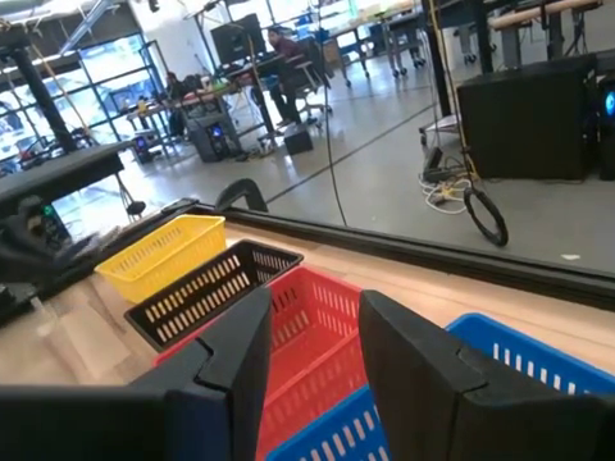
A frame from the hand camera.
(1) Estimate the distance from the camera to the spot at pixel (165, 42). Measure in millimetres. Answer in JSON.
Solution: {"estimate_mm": 4212}
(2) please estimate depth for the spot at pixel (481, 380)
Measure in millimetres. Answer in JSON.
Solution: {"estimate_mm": 62}
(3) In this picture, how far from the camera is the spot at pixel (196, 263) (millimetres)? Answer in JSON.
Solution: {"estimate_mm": 526}
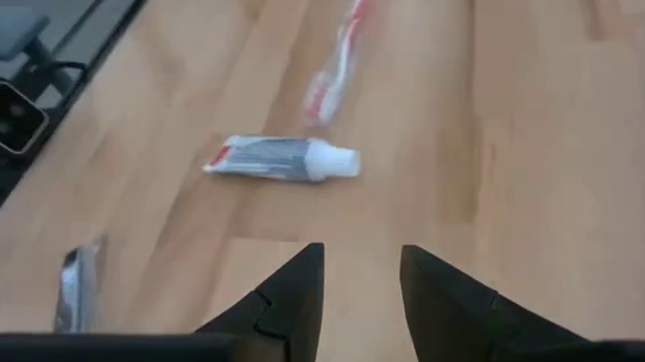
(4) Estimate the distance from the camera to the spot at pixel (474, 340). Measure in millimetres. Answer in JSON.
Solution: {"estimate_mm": 63}
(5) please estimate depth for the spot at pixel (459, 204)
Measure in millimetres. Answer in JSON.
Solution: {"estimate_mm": 204}
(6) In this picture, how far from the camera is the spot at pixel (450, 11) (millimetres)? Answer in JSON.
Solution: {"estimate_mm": 294}
